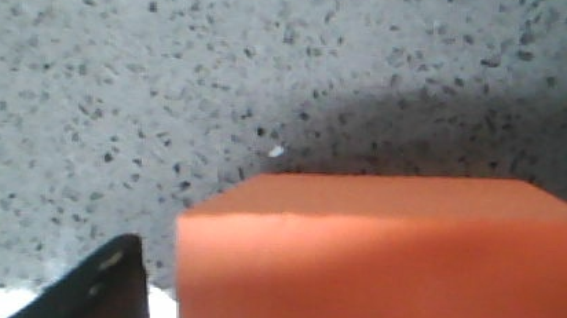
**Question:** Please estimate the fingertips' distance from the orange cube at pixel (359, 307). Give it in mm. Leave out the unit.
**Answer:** 24

